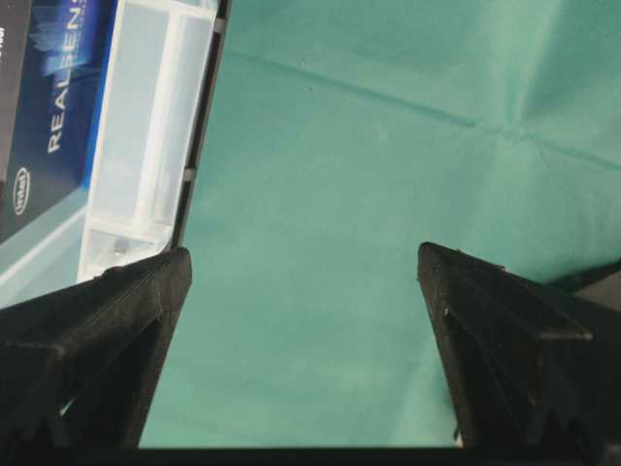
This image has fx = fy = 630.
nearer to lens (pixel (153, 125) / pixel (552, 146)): Pixel (153, 125)
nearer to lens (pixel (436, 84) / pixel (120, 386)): Pixel (120, 386)
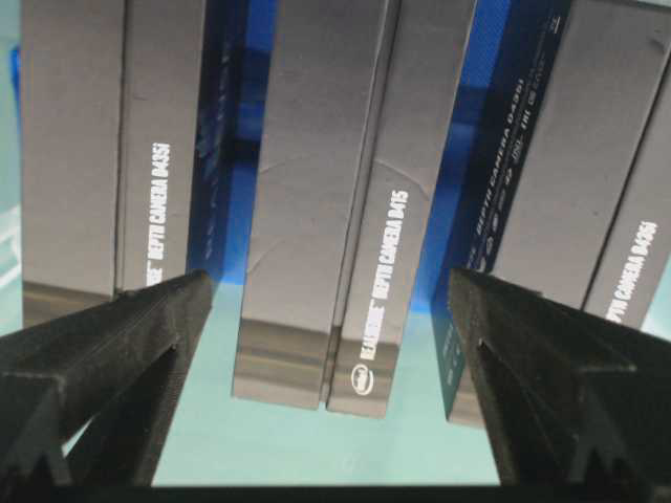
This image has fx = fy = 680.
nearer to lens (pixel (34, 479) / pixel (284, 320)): Pixel (34, 479)
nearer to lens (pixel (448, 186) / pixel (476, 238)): Pixel (476, 238)
